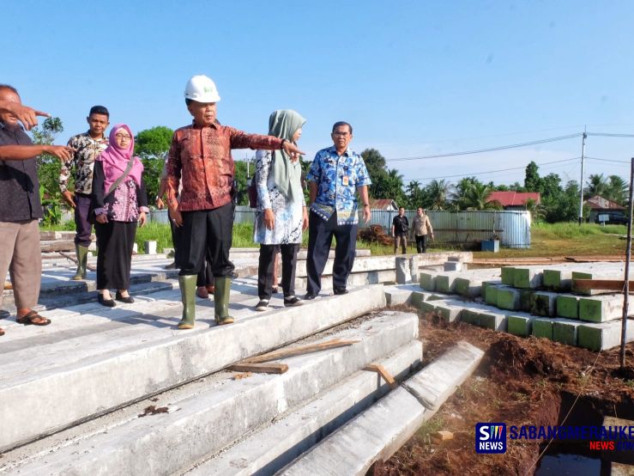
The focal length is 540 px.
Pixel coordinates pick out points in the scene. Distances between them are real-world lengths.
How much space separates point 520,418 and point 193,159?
3.21m

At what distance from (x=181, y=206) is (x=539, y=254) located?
2057 cm

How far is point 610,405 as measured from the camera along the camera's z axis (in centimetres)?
465

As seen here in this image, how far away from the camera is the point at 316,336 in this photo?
4516mm

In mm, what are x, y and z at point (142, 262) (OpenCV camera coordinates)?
(-2935, 412, 9032)

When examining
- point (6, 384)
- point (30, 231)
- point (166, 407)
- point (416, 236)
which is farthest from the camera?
point (416, 236)

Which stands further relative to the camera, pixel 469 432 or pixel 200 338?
pixel 469 432

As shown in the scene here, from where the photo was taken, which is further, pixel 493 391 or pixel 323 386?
pixel 493 391

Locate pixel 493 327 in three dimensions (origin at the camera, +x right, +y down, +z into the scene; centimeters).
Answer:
(207, 105, 629)

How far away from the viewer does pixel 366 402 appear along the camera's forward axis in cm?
409

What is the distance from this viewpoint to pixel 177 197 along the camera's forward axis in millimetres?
4001

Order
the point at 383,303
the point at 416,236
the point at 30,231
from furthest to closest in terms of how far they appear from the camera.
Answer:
the point at 416,236
the point at 383,303
the point at 30,231

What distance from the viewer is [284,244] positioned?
4.59m

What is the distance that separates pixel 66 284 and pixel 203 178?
2.64m

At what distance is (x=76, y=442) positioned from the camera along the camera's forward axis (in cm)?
243

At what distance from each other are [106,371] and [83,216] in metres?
3.48

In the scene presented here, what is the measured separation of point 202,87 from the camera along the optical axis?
12.1 feet

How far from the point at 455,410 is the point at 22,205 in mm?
3534

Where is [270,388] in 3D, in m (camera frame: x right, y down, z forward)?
(-0.28, 0.92, 3.27)

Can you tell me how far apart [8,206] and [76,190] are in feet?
6.90

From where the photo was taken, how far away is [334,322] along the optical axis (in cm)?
479

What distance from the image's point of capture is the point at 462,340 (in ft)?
18.4

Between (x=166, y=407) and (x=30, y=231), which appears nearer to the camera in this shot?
(x=166, y=407)
